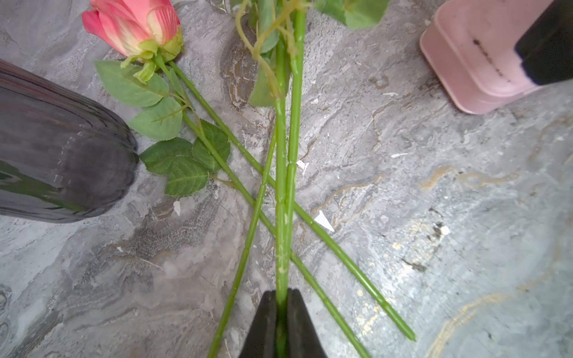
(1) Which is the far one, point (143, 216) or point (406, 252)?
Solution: point (143, 216)
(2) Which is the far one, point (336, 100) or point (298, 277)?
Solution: point (336, 100)
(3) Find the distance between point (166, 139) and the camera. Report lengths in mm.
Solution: 184 mm
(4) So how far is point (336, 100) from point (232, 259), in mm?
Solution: 161 mm
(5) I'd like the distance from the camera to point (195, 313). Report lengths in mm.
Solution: 164 mm
